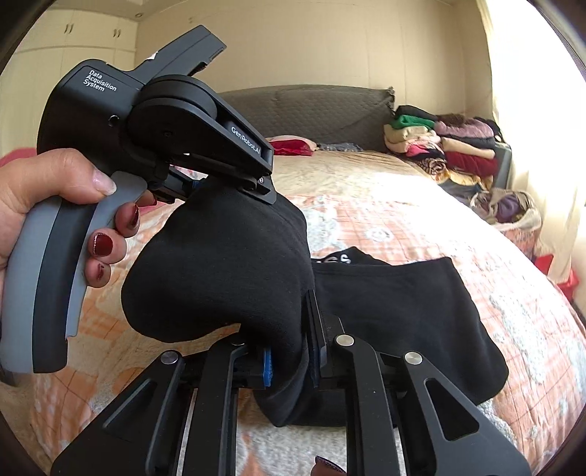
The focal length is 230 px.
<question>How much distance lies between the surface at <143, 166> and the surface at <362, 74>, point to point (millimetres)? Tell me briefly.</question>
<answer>About 2346 millimetres, straight-line.</answer>
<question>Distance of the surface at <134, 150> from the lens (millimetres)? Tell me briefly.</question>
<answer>83 millimetres from the camera.</answer>
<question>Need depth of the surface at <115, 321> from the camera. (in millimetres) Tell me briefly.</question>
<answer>About 219 millimetres from the camera.</answer>
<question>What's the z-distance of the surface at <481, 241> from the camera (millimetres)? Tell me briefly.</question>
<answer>About 379 millimetres from the camera.</answer>
